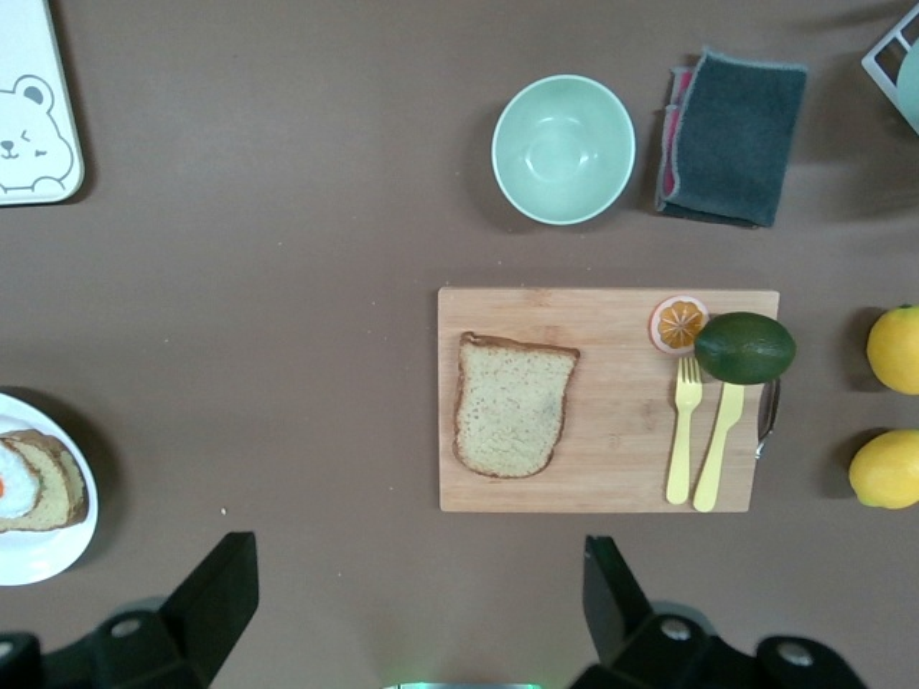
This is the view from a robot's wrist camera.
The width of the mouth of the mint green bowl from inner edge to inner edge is 11.1 cm.
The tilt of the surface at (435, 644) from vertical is 90°.
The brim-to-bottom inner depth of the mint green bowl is 4.0 cm.
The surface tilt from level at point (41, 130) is 1°.
